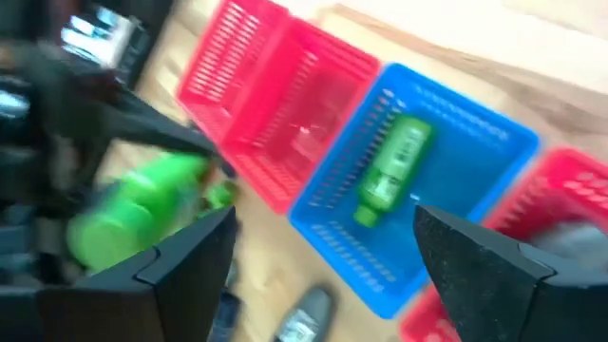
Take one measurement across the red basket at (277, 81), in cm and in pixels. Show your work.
True size ~ 15.1 cm
Opposite edges: (225, 157), (308, 24)
Size in the image = sqrt((308 - 225)**2 + (157 - 24)**2) = 157 px
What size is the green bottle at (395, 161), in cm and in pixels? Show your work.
True size ~ 9.6 cm
Opposite edges: (361, 223), (419, 120)
Size in the image = sqrt((419 - 361)**2 + (223 - 120)**2) = 118 px
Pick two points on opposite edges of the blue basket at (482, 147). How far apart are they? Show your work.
True size ~ 15.1 cm
Opposite edges: (334, 268), (469, 99)
Size in the image = sqrt((469 - 334)**2 + (268 - 99)**2) = 216 px
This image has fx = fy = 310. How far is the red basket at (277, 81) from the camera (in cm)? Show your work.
Distance = focal length * true size / size in the image = 310 * 15.1 / 157 = 29.8 cm
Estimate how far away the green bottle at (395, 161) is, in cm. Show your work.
Distance = focal length * true size / size in the image = 310 * 9.6 / 118 = 25.2 cm
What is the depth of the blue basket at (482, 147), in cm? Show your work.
Distance = focal length * true size / size in the image = 310 * 15.1 / 216 = 21.7 cm
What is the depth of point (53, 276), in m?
0.172
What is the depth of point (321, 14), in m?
0.340
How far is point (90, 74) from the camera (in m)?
0.150
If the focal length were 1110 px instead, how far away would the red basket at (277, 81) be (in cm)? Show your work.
Distance = focal length * true size / size in the image = 1110 * 15.1 / 157 = 106.8 cm
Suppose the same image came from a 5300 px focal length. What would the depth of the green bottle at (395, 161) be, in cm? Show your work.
Distance = focal length * true size / size in the image = 5300 * 9.6 / 118 = 431.2 cm
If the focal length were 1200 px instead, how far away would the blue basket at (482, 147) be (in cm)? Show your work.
Distance = focal length * true size / size in the image = 1200 * 15.1 / 216 = 83.9 cm
